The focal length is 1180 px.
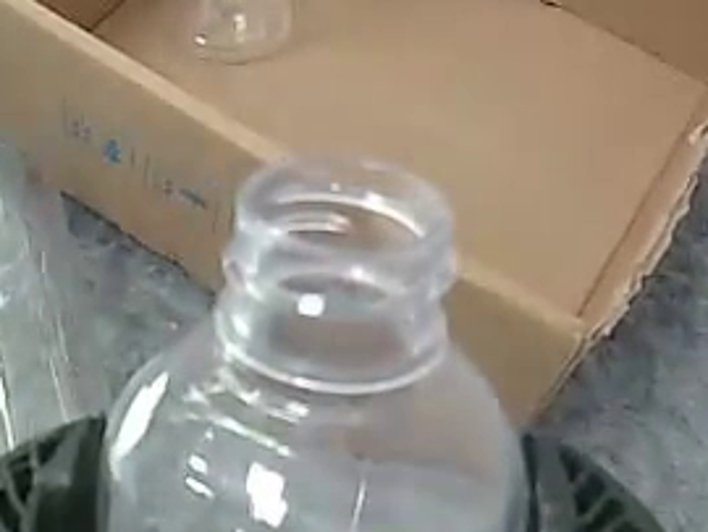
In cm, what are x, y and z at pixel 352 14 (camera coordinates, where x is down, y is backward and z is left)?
(-7.8, -36.5, 0.0)

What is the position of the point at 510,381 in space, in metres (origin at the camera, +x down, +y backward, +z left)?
(0.024, -0.252, -0.033)

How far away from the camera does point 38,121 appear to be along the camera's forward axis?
0.28m

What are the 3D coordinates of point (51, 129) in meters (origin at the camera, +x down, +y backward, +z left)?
(-0.033, -0.283, 0.074)

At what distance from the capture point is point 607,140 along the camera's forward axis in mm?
353

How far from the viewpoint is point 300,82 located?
345mm

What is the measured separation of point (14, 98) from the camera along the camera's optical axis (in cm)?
28.4

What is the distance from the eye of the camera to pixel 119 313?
0.29 metres

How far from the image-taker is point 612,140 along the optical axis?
0.35m

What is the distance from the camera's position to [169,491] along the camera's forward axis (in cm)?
11.5

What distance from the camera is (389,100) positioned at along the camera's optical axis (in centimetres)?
34.7

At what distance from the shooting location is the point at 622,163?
0.35 m

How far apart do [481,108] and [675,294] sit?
7.9 cm
